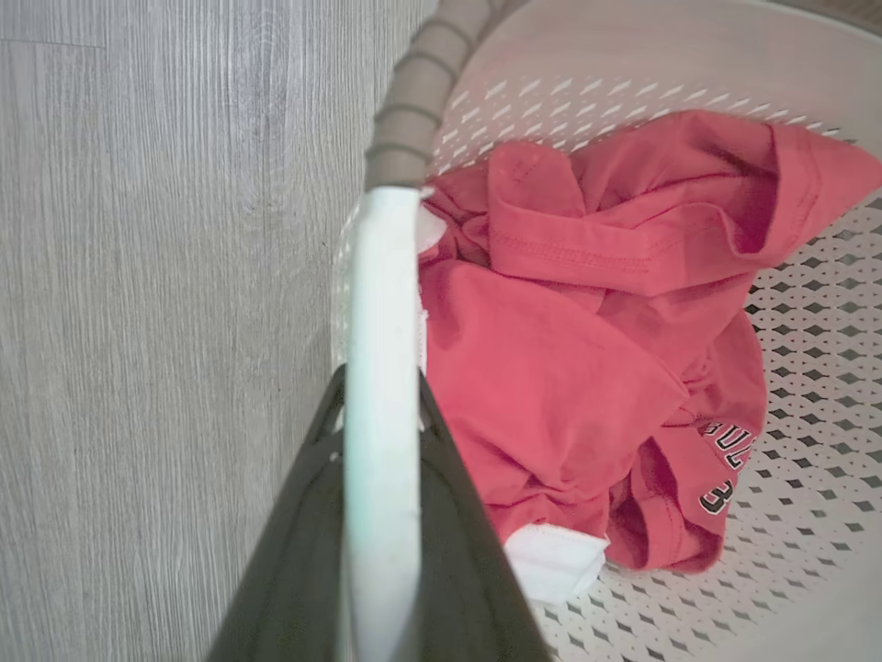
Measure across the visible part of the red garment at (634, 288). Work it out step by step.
Actual size ≈ 17.3 cm
Endpoints: (582, 531), (672, 115)
Size in pixels = √((672 - 582)² + (531 - 115)²) = 426 px
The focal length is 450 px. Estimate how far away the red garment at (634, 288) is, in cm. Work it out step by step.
Depth = focal length · actual size / size in pixels = 450 · 17.3 / 426 = 18.3 cm
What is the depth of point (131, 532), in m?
0.318
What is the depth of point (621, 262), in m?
0.174
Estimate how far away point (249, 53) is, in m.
0.313
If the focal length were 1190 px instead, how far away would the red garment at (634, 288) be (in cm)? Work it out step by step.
Depth = focal length · actual size / size in pixels = 1190 · 17.3 / 426 = 48.3 cm
